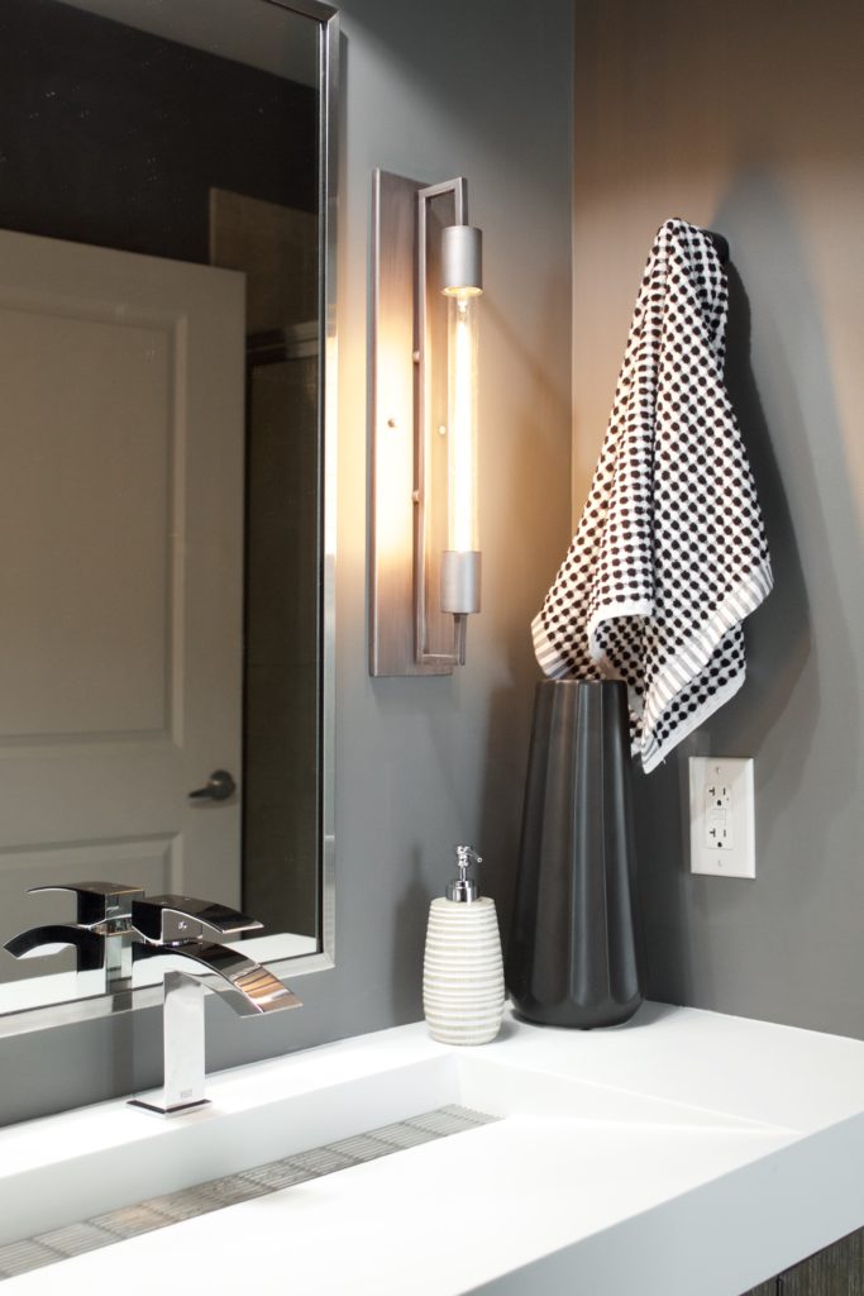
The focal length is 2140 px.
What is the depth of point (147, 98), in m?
1.816
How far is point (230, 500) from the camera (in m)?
1.867
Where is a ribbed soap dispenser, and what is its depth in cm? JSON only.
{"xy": [463, 961], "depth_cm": 190.4}
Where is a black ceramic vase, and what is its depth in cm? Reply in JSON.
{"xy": [577, 865], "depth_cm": 192.6}
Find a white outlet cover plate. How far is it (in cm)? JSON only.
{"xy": [736, 816], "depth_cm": 200.4}
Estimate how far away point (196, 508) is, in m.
1.840
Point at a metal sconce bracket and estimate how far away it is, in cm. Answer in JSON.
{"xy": [409, 427], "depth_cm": 199.4}
